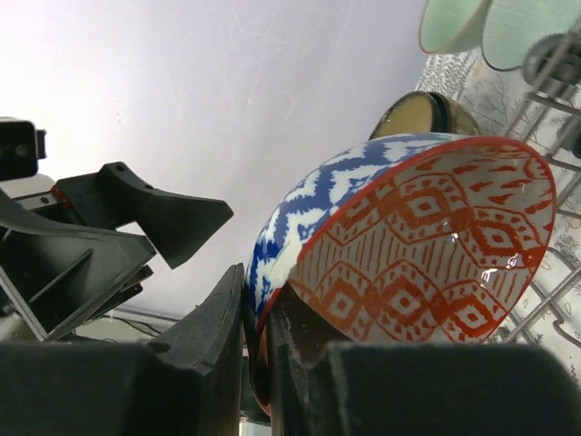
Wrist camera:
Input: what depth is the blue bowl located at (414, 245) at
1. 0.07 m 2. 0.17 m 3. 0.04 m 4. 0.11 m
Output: 2. 0.17 m
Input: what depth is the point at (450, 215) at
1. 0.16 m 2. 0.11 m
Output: 1. 0.16 m
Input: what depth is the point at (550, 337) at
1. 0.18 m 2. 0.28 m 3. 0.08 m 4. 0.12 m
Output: 2. 0.28 m
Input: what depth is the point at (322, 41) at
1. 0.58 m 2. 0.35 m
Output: 1. 0.58 m
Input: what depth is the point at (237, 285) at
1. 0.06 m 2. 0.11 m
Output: 2. 0.11 m
